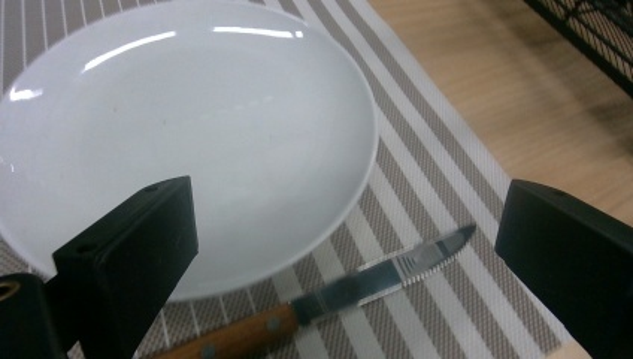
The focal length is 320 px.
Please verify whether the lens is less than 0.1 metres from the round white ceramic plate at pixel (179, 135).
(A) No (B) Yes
A
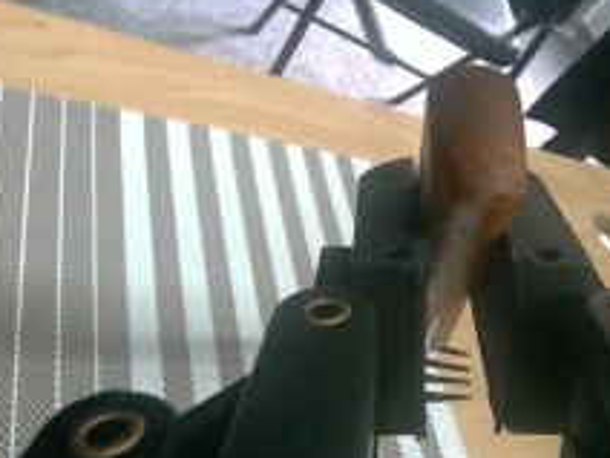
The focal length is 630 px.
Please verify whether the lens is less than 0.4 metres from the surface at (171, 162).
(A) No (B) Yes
B
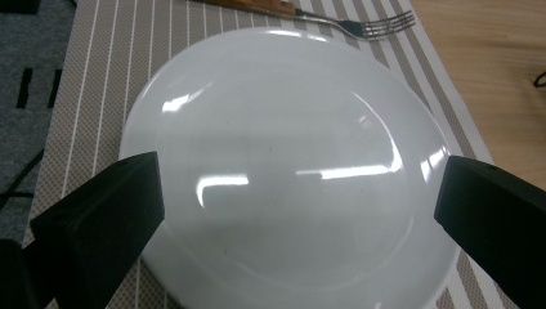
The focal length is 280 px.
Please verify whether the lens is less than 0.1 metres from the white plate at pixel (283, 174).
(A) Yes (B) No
B
